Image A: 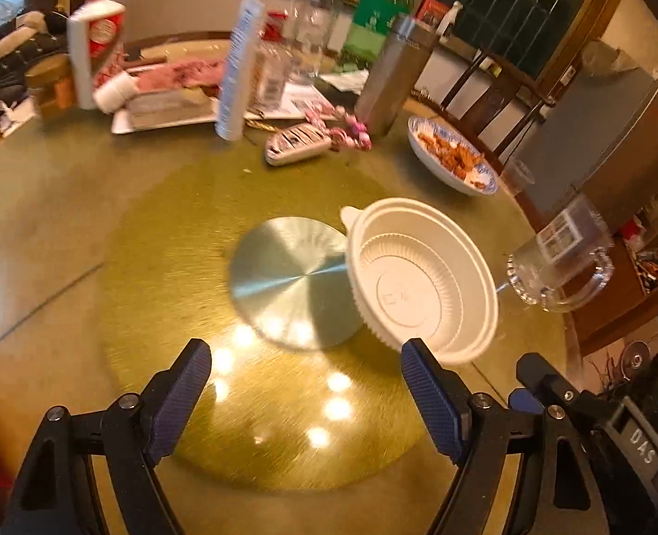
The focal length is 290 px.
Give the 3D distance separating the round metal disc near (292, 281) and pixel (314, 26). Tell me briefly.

approx 40.0 centimeters

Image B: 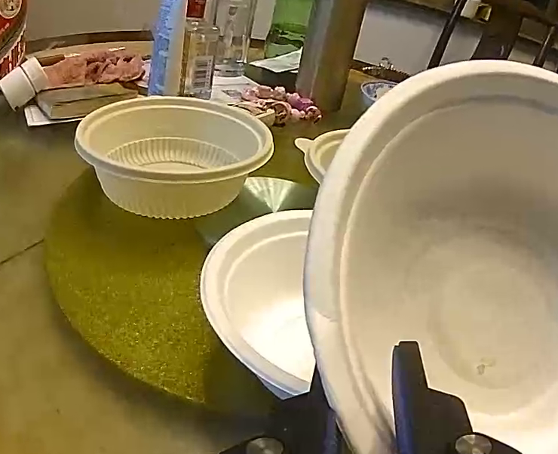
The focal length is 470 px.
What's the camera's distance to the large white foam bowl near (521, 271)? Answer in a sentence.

It's about 15.8 centimeters away.

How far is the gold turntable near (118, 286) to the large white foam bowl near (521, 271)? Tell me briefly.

Just about 21.8 centimeters.

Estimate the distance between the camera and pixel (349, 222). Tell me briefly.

Approximately 11.8 centimeters.

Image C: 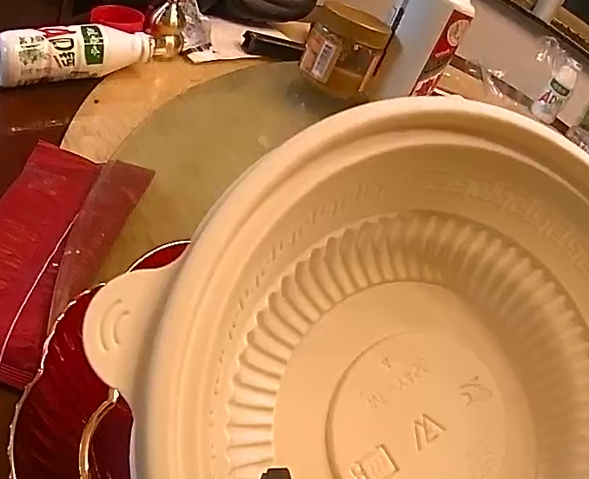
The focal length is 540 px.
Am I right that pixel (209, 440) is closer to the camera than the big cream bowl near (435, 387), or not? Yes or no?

Yes

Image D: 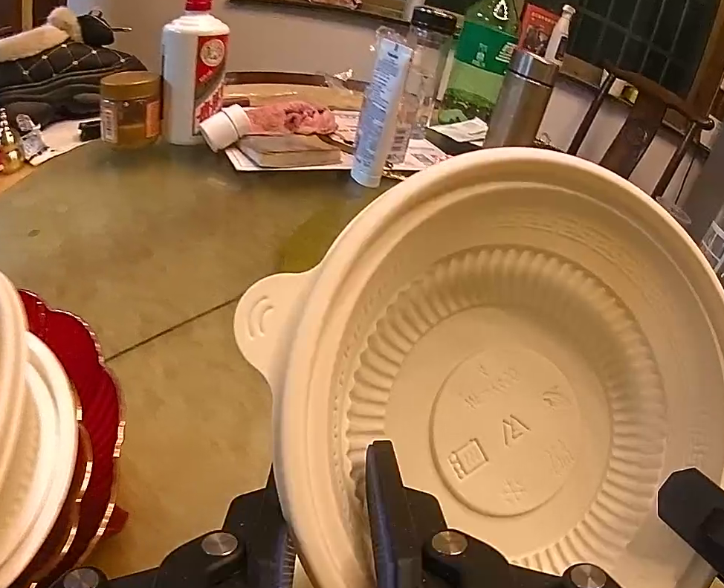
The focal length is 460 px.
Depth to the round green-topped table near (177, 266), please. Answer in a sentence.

The depth is 36.1 centimeters.

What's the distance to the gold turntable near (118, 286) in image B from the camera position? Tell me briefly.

Roughly 26.7 centimeters from the viewpoint.

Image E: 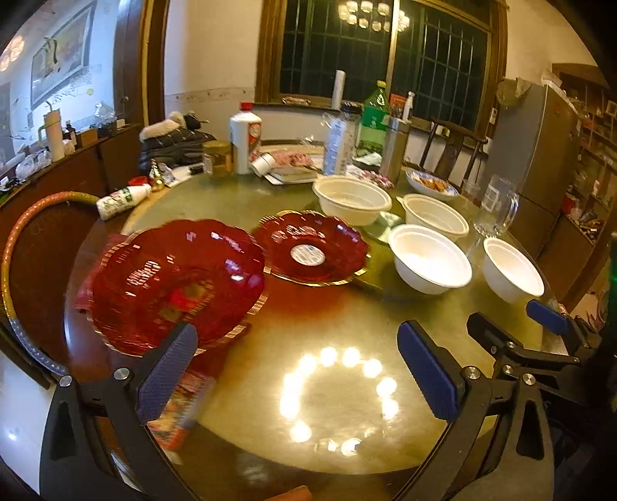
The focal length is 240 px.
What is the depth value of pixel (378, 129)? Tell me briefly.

73.9 centimeters from the camera.

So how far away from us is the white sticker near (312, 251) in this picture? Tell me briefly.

34.4 centimeters, roughly.

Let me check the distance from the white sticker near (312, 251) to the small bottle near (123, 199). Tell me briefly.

approx 44.8 centimeters

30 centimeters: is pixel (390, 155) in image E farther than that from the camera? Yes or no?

Yes

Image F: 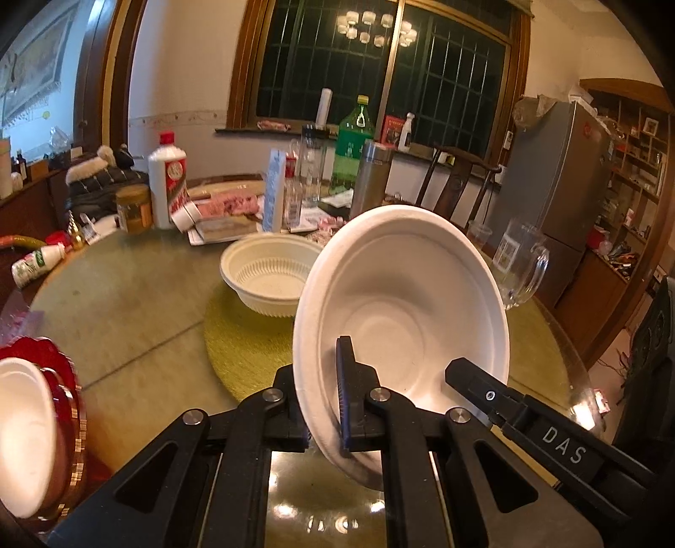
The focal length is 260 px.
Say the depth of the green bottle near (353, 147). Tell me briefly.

Roughly 65.5 centimeters.

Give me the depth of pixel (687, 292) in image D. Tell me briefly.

Maybe 12.5 centimeters.

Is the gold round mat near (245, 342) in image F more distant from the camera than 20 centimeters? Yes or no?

Yes

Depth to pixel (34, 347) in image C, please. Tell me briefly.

Somewhere near 23.0 centimeters.

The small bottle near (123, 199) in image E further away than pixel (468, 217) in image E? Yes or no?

No

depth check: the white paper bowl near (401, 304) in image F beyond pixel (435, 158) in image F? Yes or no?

No

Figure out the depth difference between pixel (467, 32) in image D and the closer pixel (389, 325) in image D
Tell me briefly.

By about 54.8 centimeters.

